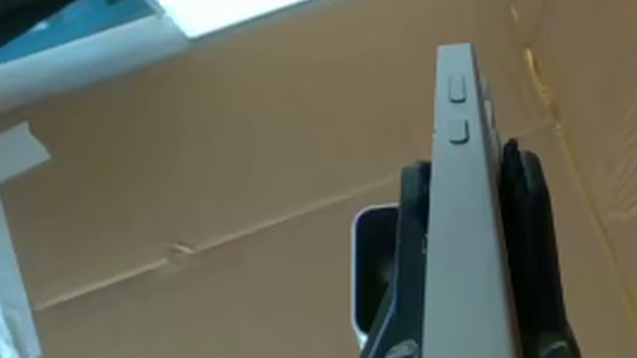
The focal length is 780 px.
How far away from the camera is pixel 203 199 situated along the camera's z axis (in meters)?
0.828

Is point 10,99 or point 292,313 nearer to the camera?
point 292,313

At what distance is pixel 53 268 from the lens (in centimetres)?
84.0

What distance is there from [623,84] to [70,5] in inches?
22.96

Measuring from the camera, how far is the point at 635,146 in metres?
0.560

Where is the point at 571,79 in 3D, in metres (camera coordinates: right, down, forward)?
(0.230, -0.089, 0.674)

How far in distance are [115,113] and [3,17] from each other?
158 millimetres

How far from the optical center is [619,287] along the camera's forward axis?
0.735 meters

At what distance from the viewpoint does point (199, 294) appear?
2.664 ft

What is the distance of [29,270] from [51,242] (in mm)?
34

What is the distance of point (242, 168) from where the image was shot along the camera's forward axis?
828mm

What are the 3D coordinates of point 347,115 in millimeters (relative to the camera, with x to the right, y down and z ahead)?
(33, -67, 821)

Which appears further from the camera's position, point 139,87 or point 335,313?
point 139,87

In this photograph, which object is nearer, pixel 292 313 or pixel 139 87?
pixel 292 313

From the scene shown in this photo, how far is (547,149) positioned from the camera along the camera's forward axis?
30.51 inches

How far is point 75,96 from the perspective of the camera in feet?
2.854

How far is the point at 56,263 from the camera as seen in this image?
2.758ft

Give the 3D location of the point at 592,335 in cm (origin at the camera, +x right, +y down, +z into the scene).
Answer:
(26.8, 15.4, 73.5)

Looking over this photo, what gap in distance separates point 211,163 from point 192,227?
0.068 meters

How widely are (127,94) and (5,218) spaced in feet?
0.565

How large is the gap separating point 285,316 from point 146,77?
0.293m
